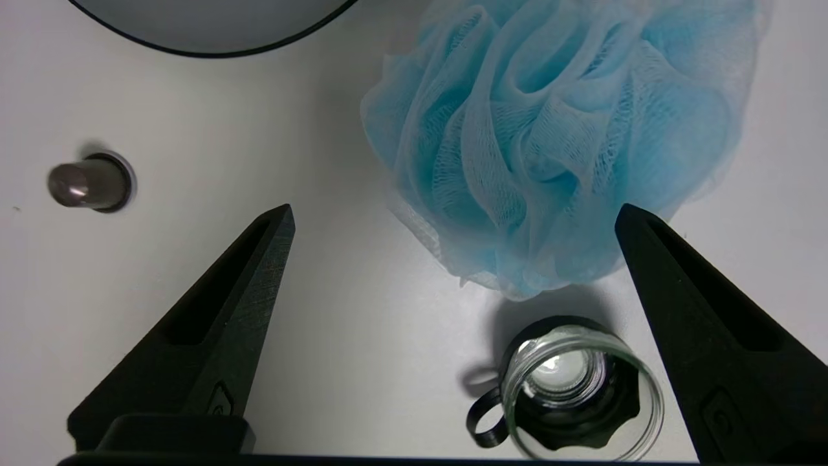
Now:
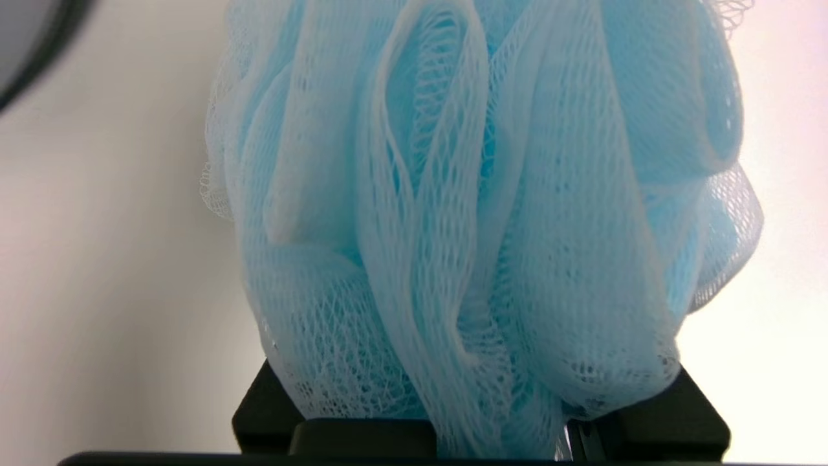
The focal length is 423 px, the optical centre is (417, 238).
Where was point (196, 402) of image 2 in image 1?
[358, 263]
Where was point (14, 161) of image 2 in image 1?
[277, 71]
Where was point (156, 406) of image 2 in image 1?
[328, 262]
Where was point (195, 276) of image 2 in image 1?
[376, 166]
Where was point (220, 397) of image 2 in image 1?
[375, 262]
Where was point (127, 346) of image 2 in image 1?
[319, 213]
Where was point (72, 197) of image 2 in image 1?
[307, 100]
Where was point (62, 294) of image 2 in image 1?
[284, 168]
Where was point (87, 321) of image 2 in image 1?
[296, 190]
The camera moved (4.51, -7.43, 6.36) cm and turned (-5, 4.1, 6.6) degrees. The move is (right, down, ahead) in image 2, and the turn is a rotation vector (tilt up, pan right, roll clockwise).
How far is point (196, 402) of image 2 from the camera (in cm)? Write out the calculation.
In image 1: (358, 263)
Lens distortion: small
With the camera's turn undone = (358, 263) rotated by (5, -4.1, -6.6) degrees = (328, 235)
Shift in y = 235 - 402 = -167 px
Pixels from centre = 235 - 238 = -3 px
Depth = (focal length · move down - pixels from centre · move ahead) / shift = (423 · (-7.43) - (-3) · 6.36) / (-167) = (-3142.89 - (-19.08)) / (-167) = -3123.81 / (-167) = 18.7 cm
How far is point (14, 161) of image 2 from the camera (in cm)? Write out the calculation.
In image 1: (277, 71)
Lens distortion: small
With the camera's turn undone = (277, 71) rotated by (5, -4.1, -6.6) degrees = (214, 42)
Shift in x = 214 - 14 = 200 px
Pixels from centre = 214 - 417 = -203 px
Depth = (focal length · move right - pixels from centre · move ahead) / shift = (423 · 4.51 - (-203) · 6.36) / 200 = (1907.73 - (-1291.08)) / 200 = 3198.81 / 200 = 16.0 cm
